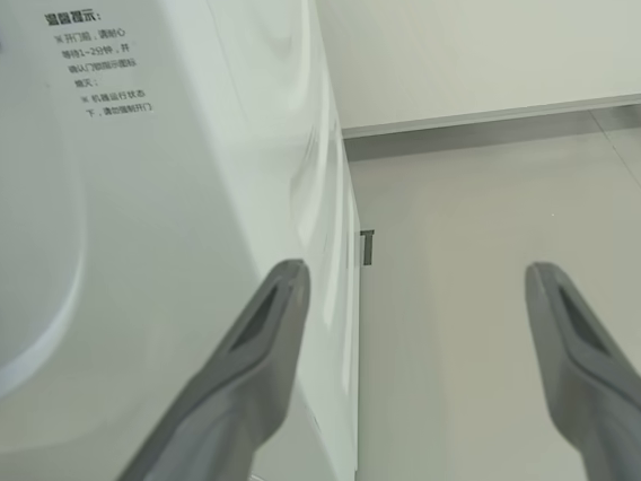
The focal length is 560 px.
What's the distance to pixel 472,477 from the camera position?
Maybe 21.0 in.

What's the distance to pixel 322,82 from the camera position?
Maybe 24.4 in.

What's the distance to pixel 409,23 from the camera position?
Maybe 32.9 in.

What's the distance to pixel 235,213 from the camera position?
Maybe 11.5 in.

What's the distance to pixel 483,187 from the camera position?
Maybe 35.6 in.

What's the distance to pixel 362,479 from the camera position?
Maybe 21.9 in.

